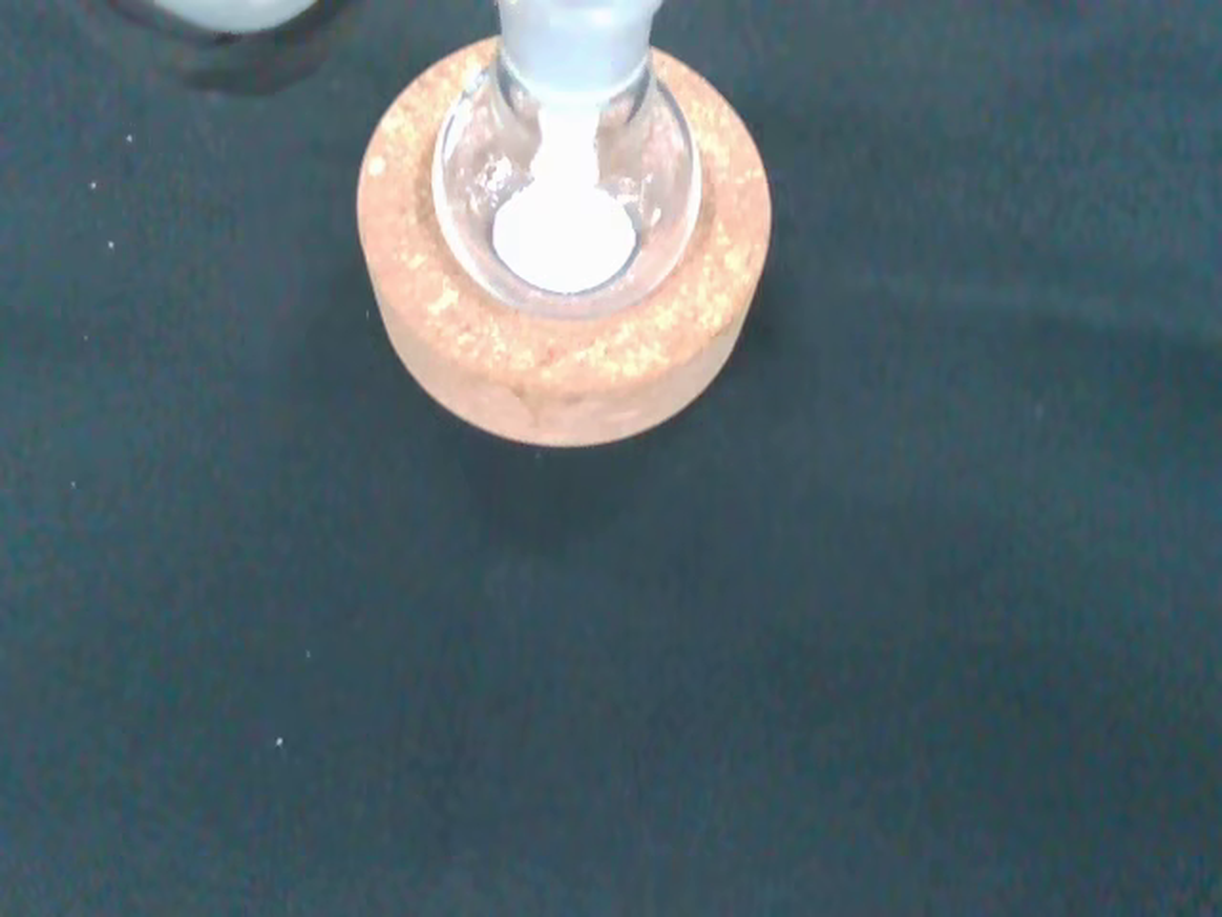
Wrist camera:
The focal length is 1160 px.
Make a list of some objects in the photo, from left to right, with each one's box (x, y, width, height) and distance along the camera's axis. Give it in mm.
- cork ring stand: [357, 38, 414, 409]; 210 mm
- clear glass flask: [433, 0, 268, 319]; 207 mm
- white round object: [493, 181, 145, 113]; 215 mm

